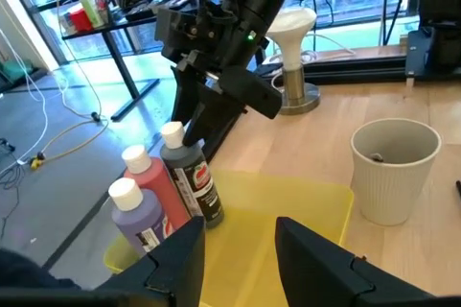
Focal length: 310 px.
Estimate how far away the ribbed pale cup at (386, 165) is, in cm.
35.7
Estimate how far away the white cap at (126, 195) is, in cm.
30.1
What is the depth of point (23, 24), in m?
4.134
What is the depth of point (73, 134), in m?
2.873
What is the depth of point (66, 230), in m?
1.875
